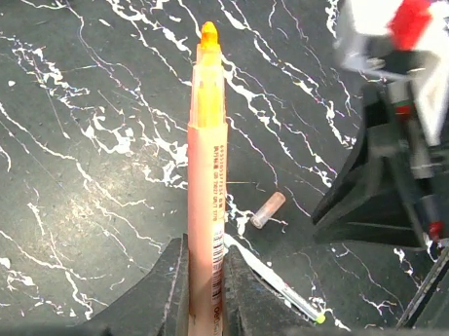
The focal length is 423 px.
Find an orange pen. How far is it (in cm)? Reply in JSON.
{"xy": [206, 154], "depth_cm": 11.0}
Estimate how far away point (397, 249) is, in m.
0.443
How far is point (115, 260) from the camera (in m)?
0.344
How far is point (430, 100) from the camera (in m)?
0.212
